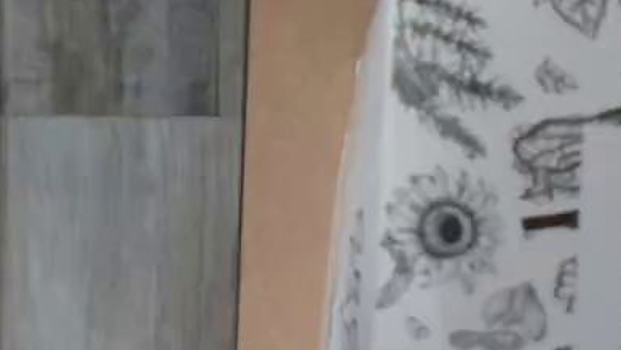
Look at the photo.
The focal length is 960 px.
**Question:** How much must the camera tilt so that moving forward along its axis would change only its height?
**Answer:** about 3 degrees

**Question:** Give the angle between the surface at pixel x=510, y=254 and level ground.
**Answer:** about 7 degrees

